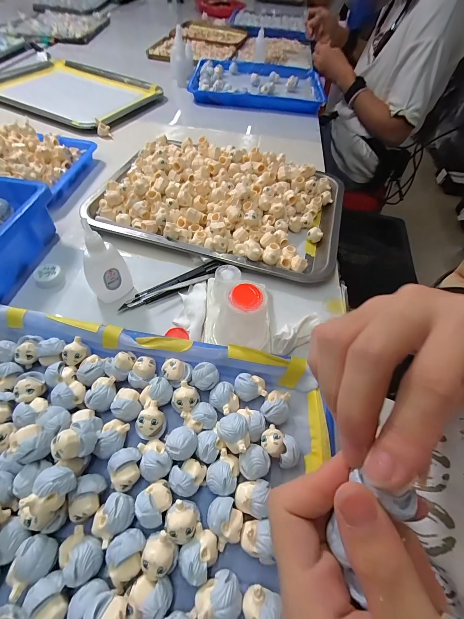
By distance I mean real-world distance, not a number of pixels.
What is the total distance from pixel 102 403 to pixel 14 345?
10.8 cm

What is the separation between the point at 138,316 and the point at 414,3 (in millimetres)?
955

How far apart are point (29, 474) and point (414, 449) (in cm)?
23.4

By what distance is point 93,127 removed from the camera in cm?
53.0

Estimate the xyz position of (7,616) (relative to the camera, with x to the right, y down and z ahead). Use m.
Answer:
(-0.131, 0.179, 0.162)

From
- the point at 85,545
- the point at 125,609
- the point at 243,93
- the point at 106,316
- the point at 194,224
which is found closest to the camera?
the point at 125,609

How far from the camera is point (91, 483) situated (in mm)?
195

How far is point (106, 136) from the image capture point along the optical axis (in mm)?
535

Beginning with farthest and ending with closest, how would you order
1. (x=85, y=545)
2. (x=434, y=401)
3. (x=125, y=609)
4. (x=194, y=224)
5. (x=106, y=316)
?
(x=194, y=224) > (x=106, y=316) > (x=85, y=545) > (x=125, y=609) > (x=434, y=401)

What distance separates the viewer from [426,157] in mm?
1943

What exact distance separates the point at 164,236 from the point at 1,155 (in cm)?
27.4

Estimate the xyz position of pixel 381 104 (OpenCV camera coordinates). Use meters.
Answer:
(0.408, -0.559, 0.758)

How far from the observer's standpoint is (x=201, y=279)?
33.7 cm

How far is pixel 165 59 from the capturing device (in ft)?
2.58

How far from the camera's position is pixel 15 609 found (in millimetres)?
166

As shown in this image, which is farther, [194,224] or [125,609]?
[194,224]

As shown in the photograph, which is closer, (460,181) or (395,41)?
(395,41)

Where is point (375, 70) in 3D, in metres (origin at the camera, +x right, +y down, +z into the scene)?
(0.389, -0.646, 0.751)

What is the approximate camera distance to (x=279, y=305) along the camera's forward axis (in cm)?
33.1

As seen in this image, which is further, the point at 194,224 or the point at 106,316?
the point at 194,224

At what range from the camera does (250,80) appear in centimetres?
72.0

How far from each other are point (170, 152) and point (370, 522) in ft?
1.67

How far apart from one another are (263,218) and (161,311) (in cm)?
19.9
